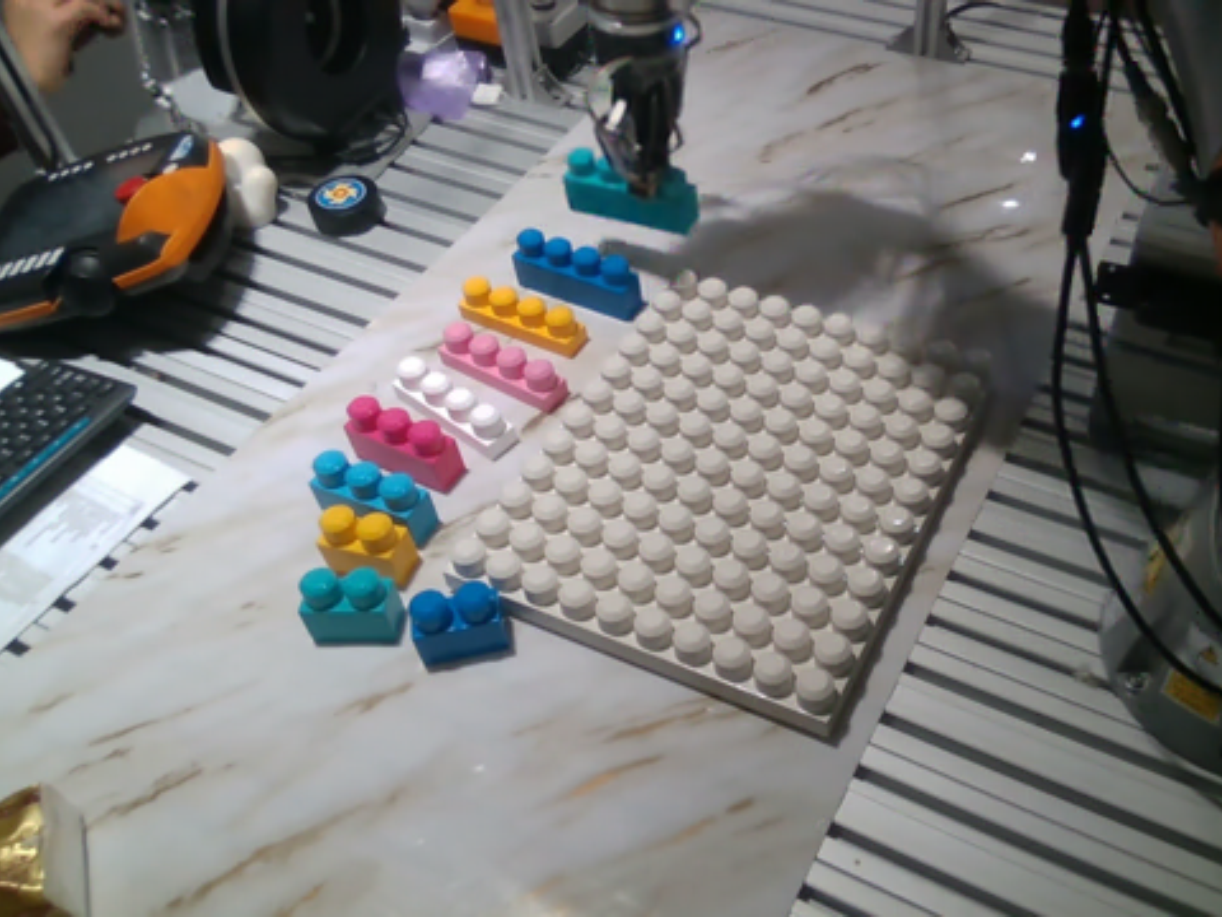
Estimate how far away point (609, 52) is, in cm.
94.3
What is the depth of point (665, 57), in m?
0.95
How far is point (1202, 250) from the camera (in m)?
0.55
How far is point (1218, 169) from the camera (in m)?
0.53
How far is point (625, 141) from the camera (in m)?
0.98
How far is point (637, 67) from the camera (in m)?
0.95
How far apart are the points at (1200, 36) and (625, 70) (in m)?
0.54
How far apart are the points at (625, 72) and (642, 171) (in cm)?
10.9
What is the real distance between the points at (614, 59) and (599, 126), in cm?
5.4
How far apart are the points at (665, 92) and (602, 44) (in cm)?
8.3
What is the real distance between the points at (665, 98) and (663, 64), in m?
0.07
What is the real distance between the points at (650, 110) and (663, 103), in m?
0.04
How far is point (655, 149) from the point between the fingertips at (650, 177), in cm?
2.6
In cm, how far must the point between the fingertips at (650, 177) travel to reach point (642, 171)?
3.7
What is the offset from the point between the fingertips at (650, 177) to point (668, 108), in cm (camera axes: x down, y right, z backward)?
-4.8, 2.0, 5.3
